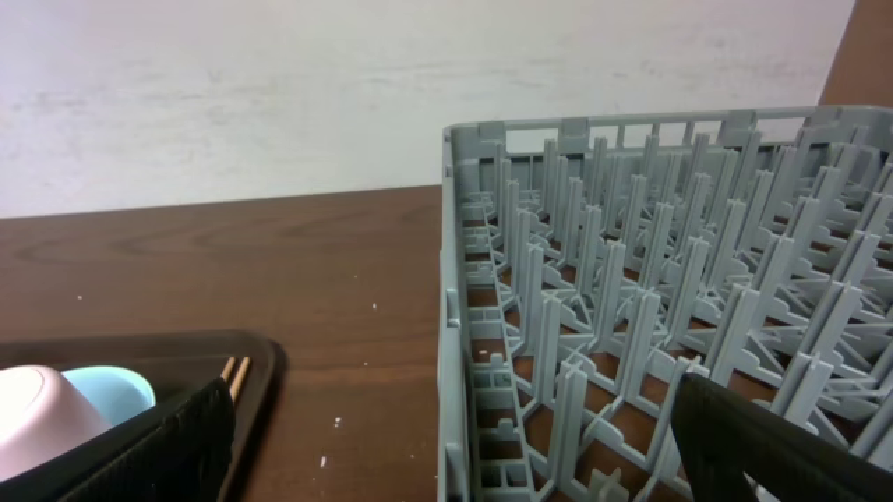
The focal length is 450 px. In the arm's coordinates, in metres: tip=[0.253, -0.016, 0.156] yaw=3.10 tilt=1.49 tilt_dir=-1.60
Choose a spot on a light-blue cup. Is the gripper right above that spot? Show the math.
Light-blue cup: at (116, 389)
Going straight down, the gripper lands: below the image
Offset right in the image ≈ -0.206 m
Offset up in the image ≈ 0.127 m
Image right, in the arm's axes = (cos(yaw), sin(yaw)) = (cos(3.10), sin(3.10)) = (-0.999, 0.042)
Image up, in the arm's axes = (-sin(yaw), cos(yaw)) = (-0.042, -0.999)
Move = offset right × image right + offset up × image up = -0.206 × (-0.999, 0.042) + 0.127 × (-0.042, -0.999) = (0.200, -0.136) m
Target = tip + move = (0.253, -0.016) + (0.200, -0.136) = (0.453, -0.152) m
Distance to move = √(0.200² + (-0.136)²) = 0.242 m
Lined up (within 0.02 m)? 0.242 ≥ 0.02, so no
